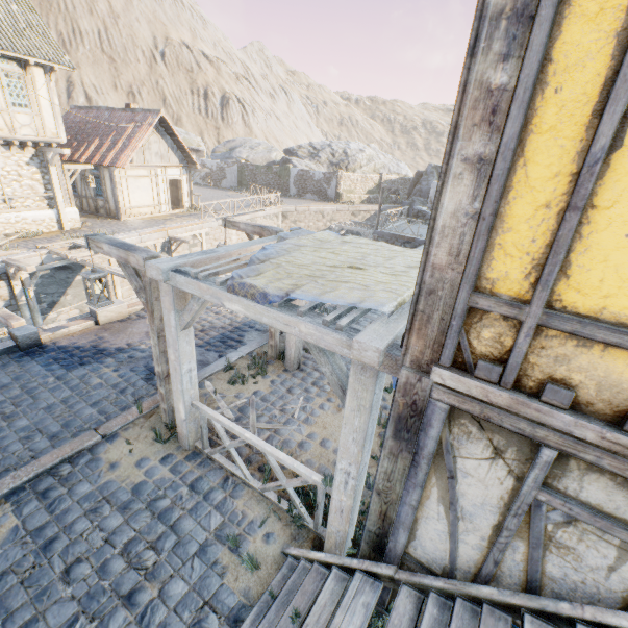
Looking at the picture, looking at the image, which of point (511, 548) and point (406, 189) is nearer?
point (511, 548)

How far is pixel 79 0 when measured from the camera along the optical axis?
59.0 m

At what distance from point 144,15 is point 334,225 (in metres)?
77.4

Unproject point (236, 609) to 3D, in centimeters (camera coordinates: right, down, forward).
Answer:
(-80, 309, 351)

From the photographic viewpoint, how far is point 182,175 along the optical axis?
2295 centimetres

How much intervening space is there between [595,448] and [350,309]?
2047mm

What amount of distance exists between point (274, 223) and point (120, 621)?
1101 inches

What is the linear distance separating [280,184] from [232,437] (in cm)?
3641

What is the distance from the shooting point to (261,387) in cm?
680

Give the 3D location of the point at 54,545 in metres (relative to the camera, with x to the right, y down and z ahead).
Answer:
(-3.03, 2.70, 3.93)

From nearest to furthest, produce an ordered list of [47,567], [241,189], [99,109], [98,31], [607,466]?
[607,466]
[47,567]
[99,109]
[241,189]
[98,31]

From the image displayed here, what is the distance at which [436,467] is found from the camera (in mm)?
2611

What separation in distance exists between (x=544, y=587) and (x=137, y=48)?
85.6 metres

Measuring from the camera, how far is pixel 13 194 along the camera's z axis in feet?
48.5

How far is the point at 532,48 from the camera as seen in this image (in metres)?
1.55

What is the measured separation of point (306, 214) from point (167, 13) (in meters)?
76.8

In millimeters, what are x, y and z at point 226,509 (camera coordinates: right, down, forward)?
(-1164, 2605, 4465)

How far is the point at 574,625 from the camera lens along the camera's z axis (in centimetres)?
220

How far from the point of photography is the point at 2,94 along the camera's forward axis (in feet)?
43.4

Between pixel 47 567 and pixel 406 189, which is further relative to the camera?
pixel 406 189

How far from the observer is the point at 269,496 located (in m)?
4.60

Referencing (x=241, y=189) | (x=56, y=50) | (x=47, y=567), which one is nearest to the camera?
(x=47, y=567)

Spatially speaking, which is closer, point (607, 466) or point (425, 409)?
point (607, 466)
